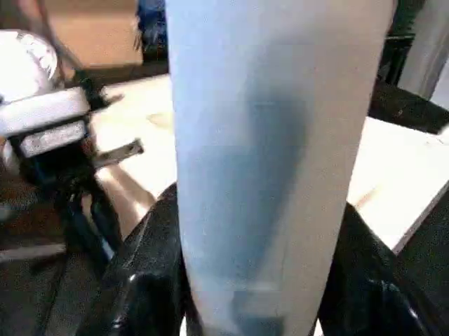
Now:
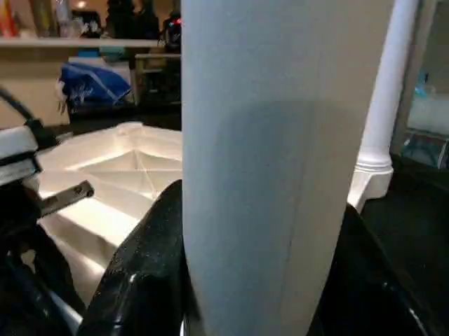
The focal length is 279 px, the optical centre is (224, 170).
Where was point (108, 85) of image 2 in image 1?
hidden
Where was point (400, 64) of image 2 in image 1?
out of view
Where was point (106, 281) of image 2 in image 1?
on the gripper
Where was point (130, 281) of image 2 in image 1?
on the gripper
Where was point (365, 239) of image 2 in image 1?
on the gripper
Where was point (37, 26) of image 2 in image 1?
out of view
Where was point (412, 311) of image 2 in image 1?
on the gripper
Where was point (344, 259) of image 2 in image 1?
on the gripper
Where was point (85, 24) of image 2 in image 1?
out of view
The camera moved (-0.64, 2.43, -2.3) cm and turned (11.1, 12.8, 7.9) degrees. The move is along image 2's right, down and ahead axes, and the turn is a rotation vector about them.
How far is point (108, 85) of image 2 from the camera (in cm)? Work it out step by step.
Match in image 1: hidden, so can't triangulate
Depth by eye ~ 109.9 cm
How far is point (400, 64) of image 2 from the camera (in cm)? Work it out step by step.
Match in image 1: out of view, so can't triangulate
Depth by eye ~ 36.0 cm
